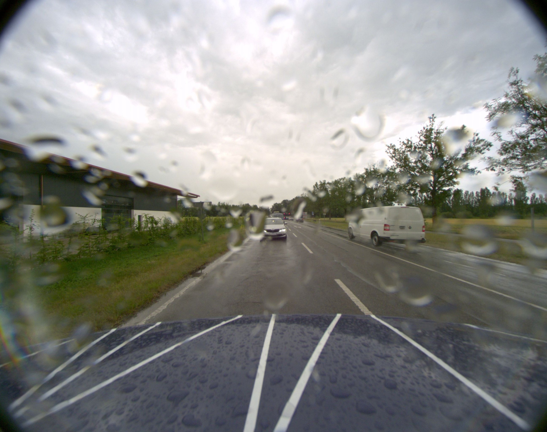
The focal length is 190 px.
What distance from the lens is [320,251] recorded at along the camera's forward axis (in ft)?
28.7

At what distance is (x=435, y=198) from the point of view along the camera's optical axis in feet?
68.1

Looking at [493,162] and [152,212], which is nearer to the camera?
[493,162]

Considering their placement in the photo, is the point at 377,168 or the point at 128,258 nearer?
the point at 128,258

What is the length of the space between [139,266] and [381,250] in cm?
1049

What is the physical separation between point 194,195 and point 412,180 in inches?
1689

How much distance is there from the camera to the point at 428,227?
714cm

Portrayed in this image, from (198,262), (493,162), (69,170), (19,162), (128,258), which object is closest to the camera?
(198,262)

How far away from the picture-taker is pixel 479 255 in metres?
8.15

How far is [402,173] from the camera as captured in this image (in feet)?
87.5

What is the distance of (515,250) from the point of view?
917cm

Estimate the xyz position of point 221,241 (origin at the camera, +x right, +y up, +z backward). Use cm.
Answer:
(-375, -163, -1362)

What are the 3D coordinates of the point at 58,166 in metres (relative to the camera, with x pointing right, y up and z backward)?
(-23.58, 5.62, -20.96)

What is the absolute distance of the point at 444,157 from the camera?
906 inches

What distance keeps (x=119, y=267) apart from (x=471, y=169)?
28012mm

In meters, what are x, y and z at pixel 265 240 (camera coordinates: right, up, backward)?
(-0.59, -1.50, -12.60)

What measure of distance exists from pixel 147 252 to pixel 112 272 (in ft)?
10.4

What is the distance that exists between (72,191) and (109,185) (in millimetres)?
5232

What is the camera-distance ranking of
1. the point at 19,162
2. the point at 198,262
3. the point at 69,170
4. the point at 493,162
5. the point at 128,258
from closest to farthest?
the point at 198,262, the point at 128,258, the point at 493,162, the point at 19,162, the point at 69,170

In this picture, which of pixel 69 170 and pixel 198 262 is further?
pixel 69 170

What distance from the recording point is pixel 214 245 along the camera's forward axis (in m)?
11.6

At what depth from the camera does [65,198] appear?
21632 mm

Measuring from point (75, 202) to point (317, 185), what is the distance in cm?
5710
